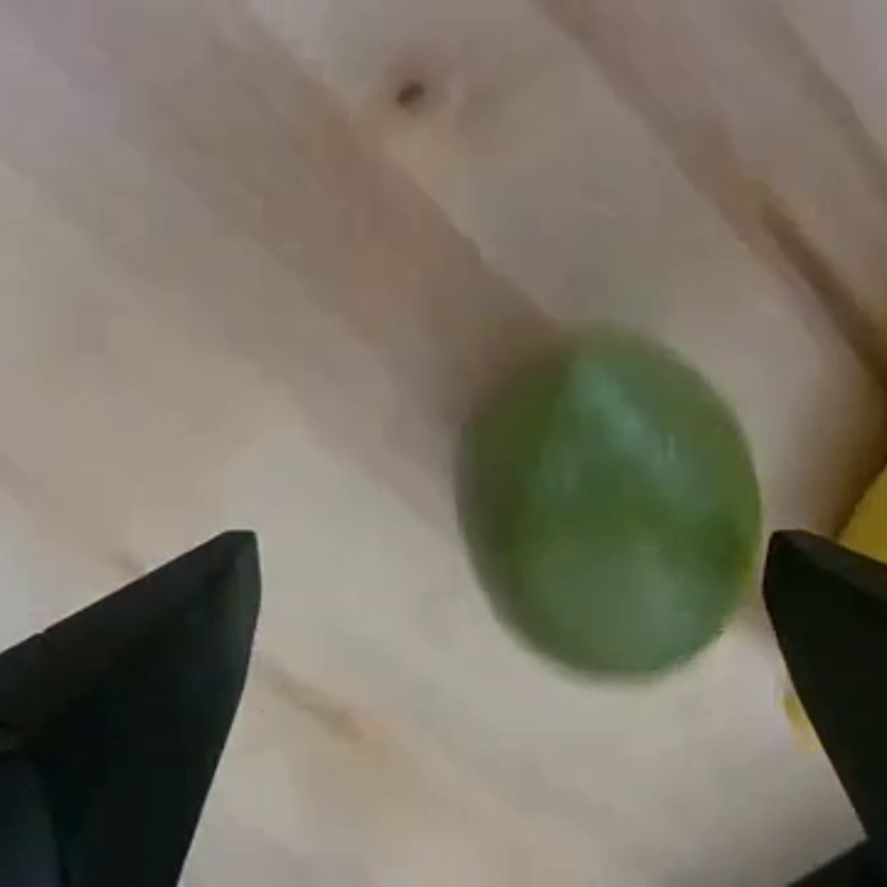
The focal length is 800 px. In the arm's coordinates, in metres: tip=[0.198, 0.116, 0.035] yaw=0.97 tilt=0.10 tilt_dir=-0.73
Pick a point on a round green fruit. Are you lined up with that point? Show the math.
Round green fruit: pixel (609, 503)
Spot straight below the gripper: (519, 452)
Gap right in the picture ≈ 0.015 m
Gap up in the picture ≈ -0.006 m
Picture right, in the arm's axes = (cos(yaw), sin(yaw)) = (cos(0.97), sin(0.97)) = (0.565, 0.825)
Picture up, in the arm's axes = (-sin(yaw), cos(yaw)) = (-0.825, 0.565)
Move = gap right · picture right + gap up · picture up = 0.015 · (0.565, 0.825) + (-0.006) · (-0.825, 0.565) = (0.013, 0.009) m
Target = tip + move = (0.198, 0.116) + (0.013, 0.009) = (0.211, 0.125) m
Distance to move = √(0.013² + 0.009²) = 0.016 m
Lined up (within 0.02 m)? 0.016 < 0.02, so yes
